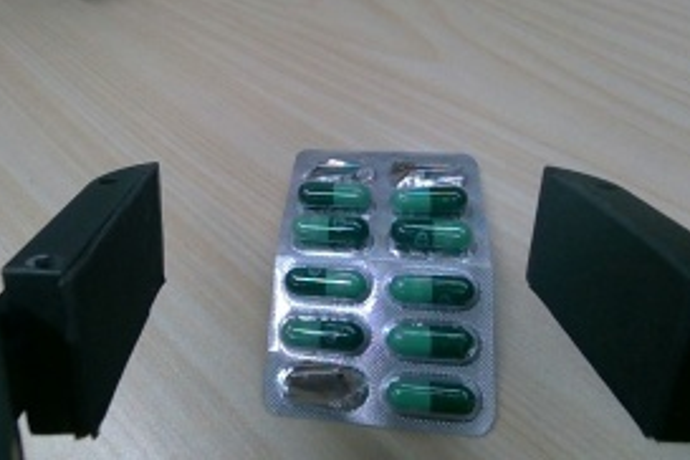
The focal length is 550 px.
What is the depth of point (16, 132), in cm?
20.1
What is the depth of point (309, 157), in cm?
17.4
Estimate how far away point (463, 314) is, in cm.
13.5
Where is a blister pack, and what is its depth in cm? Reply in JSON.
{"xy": [380, 334], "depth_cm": 13.4}
